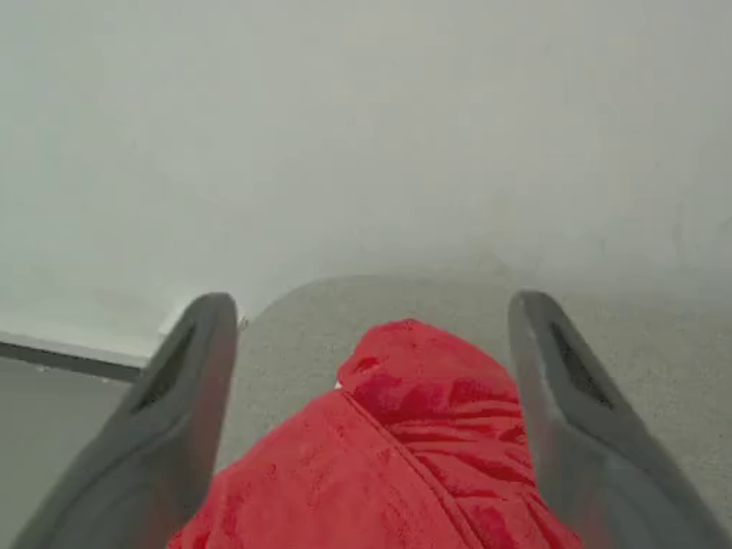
**Question:** I need to know which of the garment at (x=373, y=543) and the surface at (x=598, y=69) is farther from the camera.
**Answer:** The surface at (x=598, y=69) is further away.

**Question:** Judge whether the surface at (x=546, y=329) lies more than 14 cm away from the camera.
**Answer:** No

**Question:** The surface at (x=671, y=166) is how far from the camera? Roughly is fine.
**Answer:** Around 51 cm.

**Question:** What depth does the camera see the surface at (x=398, y=256) at? Roughly is fine.
**Answer:** Close to 67 cm.

**Question:** For this image, determine the depth of the surface at (x=233, y=198). Roughly is fine.
**Answer:** Its depth is about 69 cm.

**Question:** Can you tell how far the surface at (x=5, y=473) is from the camera? Roughly is fine.
**Answer:** Looks like 91 cm.

**Question:** Please tell me the depth of the surface at (x=348, y=299) as seen from the camera. Roughly is fine.
**Answer:** Close to 52 cm.

